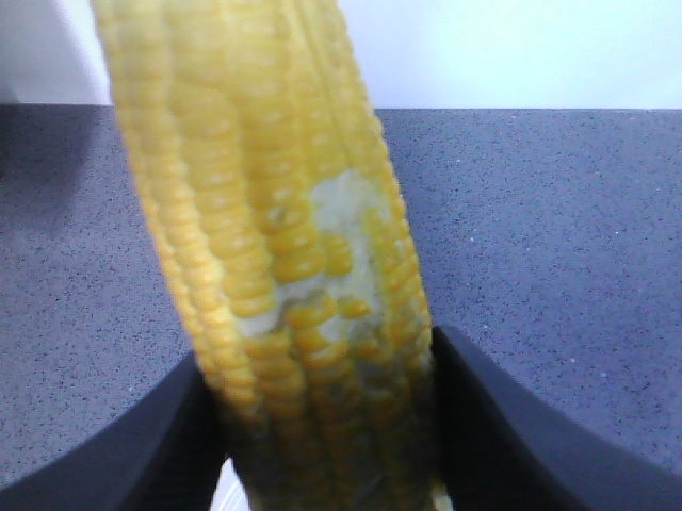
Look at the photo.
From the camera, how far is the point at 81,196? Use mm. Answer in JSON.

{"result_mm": 541}

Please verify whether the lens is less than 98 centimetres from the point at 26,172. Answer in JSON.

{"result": true}

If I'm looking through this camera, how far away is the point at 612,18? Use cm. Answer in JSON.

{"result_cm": 44.6}

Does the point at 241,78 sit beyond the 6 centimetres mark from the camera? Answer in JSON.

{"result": true}

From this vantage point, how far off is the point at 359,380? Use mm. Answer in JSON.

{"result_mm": 97}

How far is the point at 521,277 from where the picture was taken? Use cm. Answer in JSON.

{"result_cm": 45.9}

